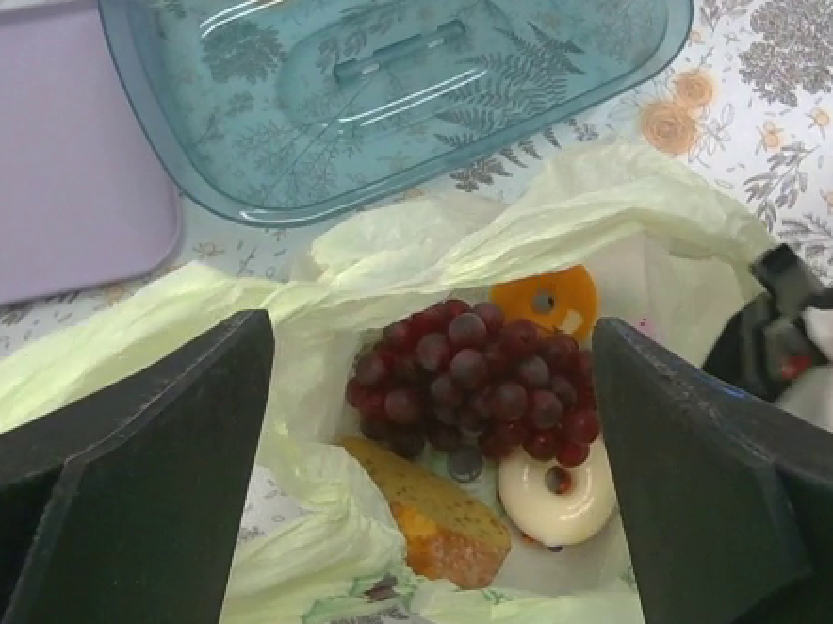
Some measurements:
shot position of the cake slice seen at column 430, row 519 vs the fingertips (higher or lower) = lower
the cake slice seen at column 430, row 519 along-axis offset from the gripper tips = 2in
